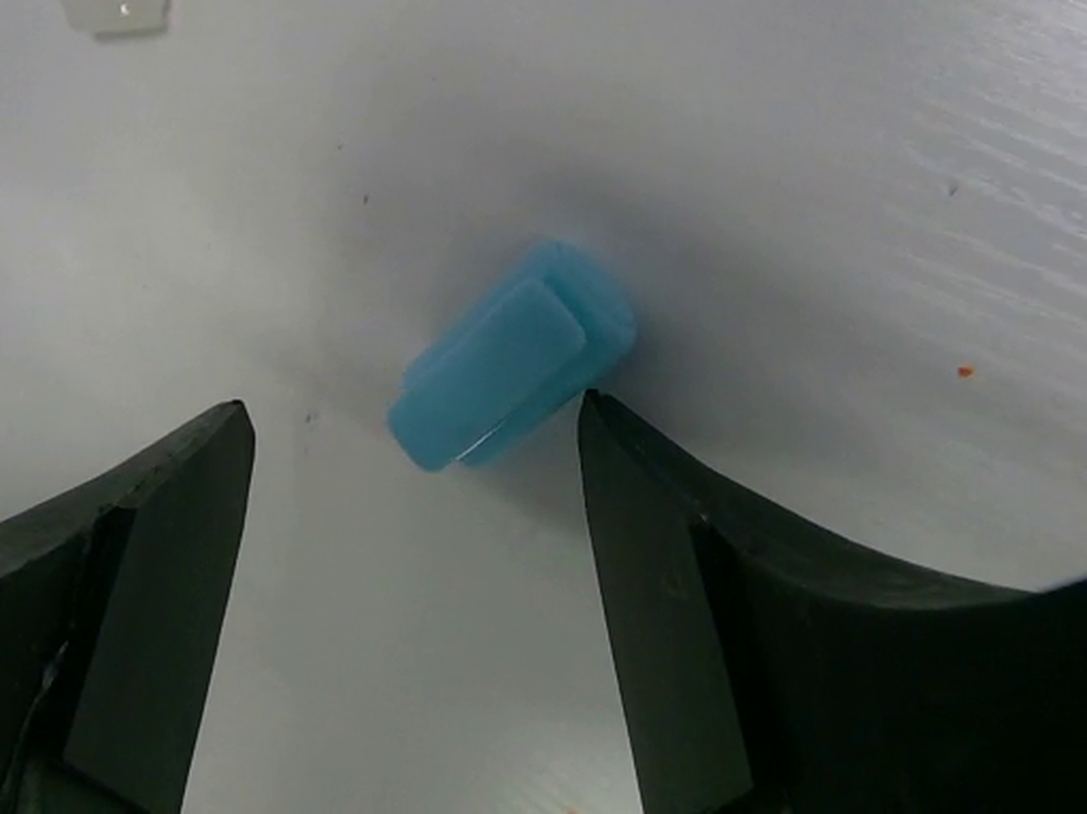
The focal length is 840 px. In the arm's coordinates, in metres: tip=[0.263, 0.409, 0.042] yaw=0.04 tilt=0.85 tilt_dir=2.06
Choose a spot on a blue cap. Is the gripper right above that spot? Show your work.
Blue cap: pixel (552, 326)
Going straight down, the gripper lands at: (419, 416)
Gap right in the picture: about 0.025 m
Gap up in the picture: about 0.017 m
Picture right, in the arm's axes = (cos(yaw), sin(yaw)) = (cos(0.04), sin(0.04)) = (0.999, 0.040)
Picture up, in the arm's axes = (-sin(yaw), cos(yaw)) = (-0.040, 0.999)
Move = gap right * picture right + gap up * picture up = 0.025 * (0.999, 0.040) + 0.017 * (-0.040, 0.999) = (0.024, 0.018) m
Target = tip + move = (0.263, 0.409) + (0.024, 0.018) = (0.287, 0.427) m
Distance to move = sqrt(0.024^2 + 0.018^2) = 0.030 m
Lined up (within 0.02 m)? 0.030 >= 0.02, so no
